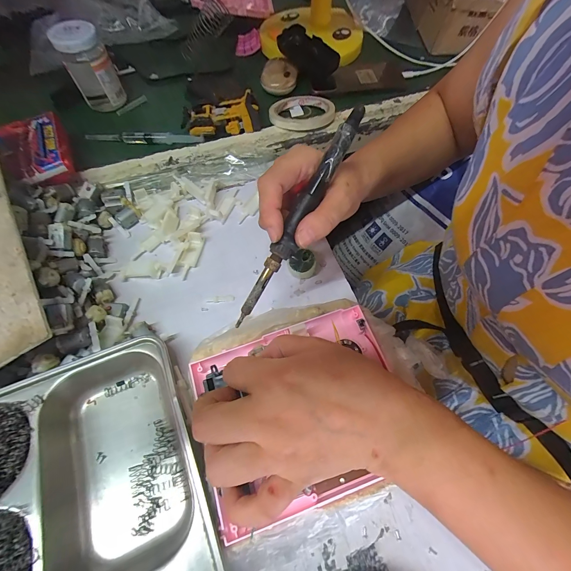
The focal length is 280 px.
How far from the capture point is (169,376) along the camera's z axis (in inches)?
9.84

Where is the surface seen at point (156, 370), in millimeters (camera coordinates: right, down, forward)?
(-126, 83, 278)

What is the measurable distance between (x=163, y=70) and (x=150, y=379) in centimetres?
53.2

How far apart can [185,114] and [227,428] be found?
0.436 metres

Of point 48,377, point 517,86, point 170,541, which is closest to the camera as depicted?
point 517,86

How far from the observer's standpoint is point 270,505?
163 millimetres

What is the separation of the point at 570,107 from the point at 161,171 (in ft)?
1.318

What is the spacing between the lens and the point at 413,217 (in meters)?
0.776

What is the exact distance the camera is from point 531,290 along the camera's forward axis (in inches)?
7.27

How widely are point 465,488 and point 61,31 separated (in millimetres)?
648

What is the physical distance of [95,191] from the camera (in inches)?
14.01

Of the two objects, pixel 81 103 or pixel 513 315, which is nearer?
pixel 513 315

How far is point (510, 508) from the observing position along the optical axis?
15.0cm

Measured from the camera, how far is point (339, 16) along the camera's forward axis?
55.1 cm

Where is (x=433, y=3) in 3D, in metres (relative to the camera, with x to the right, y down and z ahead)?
(0.274, -0.521, 0.525)

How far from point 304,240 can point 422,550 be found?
0.259 meters

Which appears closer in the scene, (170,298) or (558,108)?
(558,108)

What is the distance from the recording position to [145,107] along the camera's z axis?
0.472m

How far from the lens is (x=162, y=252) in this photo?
0.344 m

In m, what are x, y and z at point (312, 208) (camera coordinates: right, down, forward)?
(0.021, -0.061, 0.223)

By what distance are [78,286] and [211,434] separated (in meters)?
0.224

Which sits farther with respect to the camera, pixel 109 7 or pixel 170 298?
pixel 109 7

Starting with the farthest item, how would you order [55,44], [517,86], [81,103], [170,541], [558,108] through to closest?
[81,103]
[55,44]
[170,541]
[517,86]
[558,108]
